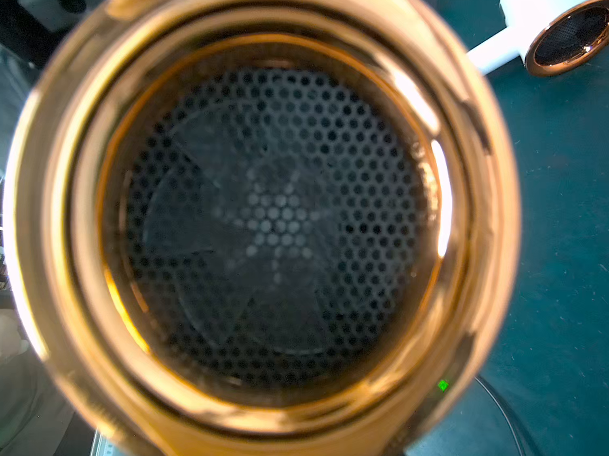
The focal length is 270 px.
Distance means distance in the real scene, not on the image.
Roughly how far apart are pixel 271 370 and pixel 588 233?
349 mm

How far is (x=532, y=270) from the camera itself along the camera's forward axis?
29.2 centimetres

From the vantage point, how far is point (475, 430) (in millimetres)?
274

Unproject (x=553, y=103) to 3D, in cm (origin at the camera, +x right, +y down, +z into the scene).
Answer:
(28.1, -13.2, 33.3)

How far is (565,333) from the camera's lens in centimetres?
26.5

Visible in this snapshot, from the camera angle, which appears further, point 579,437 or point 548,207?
point 548,207

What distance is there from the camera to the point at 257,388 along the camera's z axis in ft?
0.202

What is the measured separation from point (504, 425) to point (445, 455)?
6.0 cm

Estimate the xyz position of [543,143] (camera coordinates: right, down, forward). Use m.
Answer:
(0.264, -0.088, 0.326)

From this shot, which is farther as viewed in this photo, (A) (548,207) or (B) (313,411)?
(A) (548,207)

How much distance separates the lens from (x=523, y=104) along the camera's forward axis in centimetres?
35.0

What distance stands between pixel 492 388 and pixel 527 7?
363 mm

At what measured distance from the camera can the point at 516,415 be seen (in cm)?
26.3

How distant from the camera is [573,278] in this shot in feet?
0.899

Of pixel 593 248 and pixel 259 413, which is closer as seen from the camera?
pixel 259 413

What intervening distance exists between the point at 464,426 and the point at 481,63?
384mm

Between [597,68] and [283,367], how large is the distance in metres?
0.454

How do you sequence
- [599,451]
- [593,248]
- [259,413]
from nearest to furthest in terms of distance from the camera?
[259,413] < [599,451] < [593,248]

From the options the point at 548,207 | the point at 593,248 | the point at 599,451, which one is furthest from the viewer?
the point at 548,207

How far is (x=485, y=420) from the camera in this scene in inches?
10.72

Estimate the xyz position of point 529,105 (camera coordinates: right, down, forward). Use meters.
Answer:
(0.266, -0.137, 0.347)

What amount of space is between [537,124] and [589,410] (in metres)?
0.269

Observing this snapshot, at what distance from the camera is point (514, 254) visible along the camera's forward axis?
2.31 inches
